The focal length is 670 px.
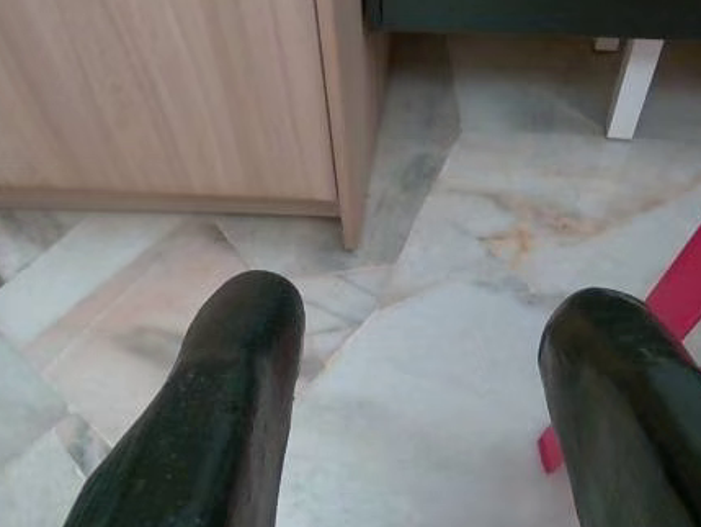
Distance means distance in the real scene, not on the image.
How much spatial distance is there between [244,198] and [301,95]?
187mm

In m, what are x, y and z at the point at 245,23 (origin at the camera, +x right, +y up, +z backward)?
(-0.101, 0.230, -0.652)

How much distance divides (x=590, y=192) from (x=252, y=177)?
0.473 m

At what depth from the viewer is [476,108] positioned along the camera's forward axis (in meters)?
1.069

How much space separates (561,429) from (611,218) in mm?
859

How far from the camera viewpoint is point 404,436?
704mm

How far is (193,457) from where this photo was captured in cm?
6.0

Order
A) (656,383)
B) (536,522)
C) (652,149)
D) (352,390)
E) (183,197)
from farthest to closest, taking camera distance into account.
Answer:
(652,149) → (183,197) → (352,390) → (536,522) → (656,383)

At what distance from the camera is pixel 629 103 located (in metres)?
0.940

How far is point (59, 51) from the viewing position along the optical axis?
70.9 cm

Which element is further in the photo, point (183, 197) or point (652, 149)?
point (652, 149)

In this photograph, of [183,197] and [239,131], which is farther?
[183,197]

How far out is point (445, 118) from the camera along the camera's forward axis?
1.058 metres

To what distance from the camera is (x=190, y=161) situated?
0.803m

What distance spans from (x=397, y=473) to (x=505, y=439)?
0.399 feet

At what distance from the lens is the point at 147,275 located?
0.880 meters

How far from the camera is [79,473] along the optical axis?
70.4 cm

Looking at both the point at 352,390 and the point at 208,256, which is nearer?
the point at 352,390

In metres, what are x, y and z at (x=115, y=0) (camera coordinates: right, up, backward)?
(-0.227, 0.252, -0.655)

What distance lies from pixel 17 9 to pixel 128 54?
110 millimetres

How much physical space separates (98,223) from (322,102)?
421mm

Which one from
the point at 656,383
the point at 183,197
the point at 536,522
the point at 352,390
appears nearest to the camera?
the point at 656,383

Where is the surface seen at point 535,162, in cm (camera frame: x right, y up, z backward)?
(27.2, 14.8, -97.5)
